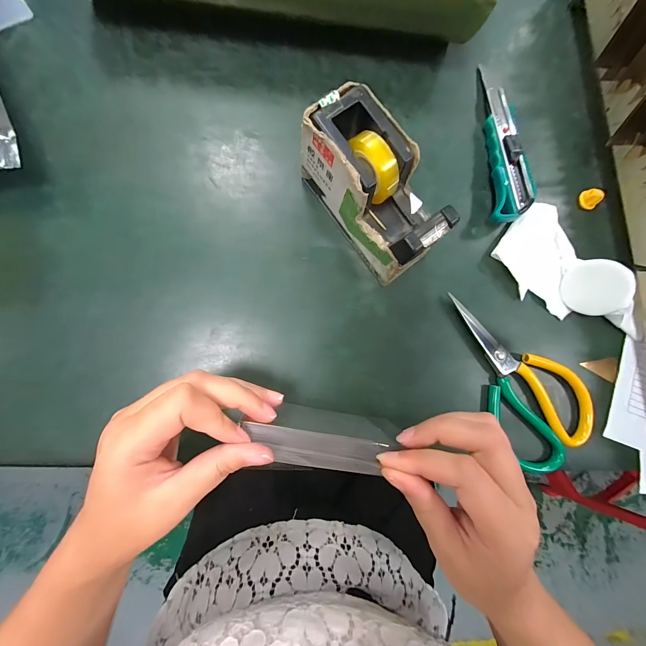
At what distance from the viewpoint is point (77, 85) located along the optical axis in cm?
26.5

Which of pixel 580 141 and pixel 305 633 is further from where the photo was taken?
pixel 580 141

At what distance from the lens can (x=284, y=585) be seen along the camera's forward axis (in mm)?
303

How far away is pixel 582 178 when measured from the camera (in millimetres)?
326

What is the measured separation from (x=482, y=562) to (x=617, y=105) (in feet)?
1.436

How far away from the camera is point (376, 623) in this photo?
22.1 cm

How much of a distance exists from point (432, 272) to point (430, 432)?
172mm

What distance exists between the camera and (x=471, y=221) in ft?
0.992

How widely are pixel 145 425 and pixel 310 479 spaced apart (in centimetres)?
29.4

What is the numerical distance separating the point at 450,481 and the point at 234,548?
300 millimetres

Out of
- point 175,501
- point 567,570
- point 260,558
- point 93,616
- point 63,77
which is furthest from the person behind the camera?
point 567,570

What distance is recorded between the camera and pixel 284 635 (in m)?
0.201

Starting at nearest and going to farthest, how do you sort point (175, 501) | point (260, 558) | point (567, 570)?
point (175, 501), point (260, 558), point (567, 570)

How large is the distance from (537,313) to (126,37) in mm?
484

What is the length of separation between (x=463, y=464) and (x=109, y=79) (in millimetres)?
421

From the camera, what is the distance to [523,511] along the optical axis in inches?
6.18

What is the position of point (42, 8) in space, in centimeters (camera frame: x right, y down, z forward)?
(-25.7, -28.8, 26.8)

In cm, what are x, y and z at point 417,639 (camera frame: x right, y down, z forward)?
(7.0, 23.5, 21.7)

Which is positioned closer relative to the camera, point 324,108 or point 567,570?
point 324,108

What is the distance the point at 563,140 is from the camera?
335mm

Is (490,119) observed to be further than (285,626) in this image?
Yes

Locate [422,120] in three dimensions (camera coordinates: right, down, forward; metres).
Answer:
(0.105, -0.213, 0.309)

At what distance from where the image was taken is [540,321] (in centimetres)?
30.6
